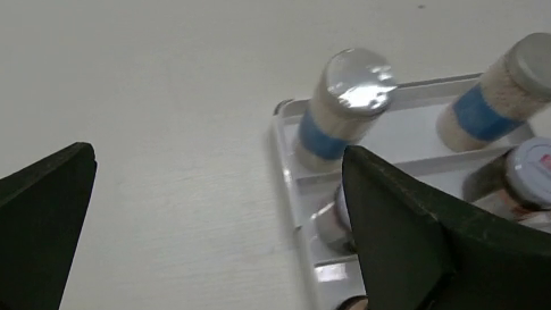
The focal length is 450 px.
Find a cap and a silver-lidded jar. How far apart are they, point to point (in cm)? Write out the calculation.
Cap: pixel (544, 63), depth ~ 36.5 cm
Silver-lidded jar: pixel (356, 88), depth ~ 34.5 cm
Difference in the image plane ~ 16.4 cm
Depth difference = 36.5 - 34.5 = 2.0 cm
Total distance = sqrt(difference in the image plane**2 + depth difference**2) = sqrt(16.4**2 + 2.0**2) = 16.5 cm
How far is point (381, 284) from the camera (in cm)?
11.0
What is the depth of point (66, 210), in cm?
12.6
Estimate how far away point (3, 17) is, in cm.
56.5
